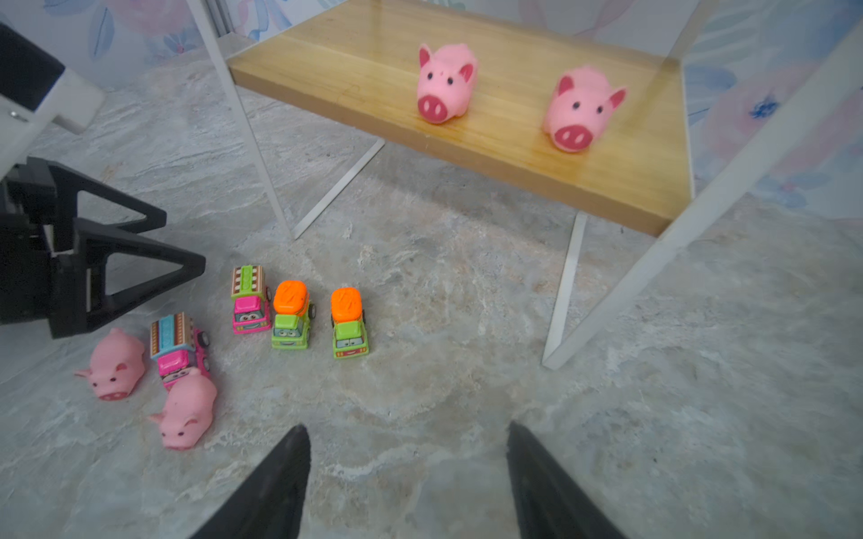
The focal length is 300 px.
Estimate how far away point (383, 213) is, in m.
0.364
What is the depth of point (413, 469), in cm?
22.1
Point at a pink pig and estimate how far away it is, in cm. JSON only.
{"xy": [585, 99], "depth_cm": 14.8}
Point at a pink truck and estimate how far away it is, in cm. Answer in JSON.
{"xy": [178, 343], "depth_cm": 23.1}
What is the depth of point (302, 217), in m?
0.355
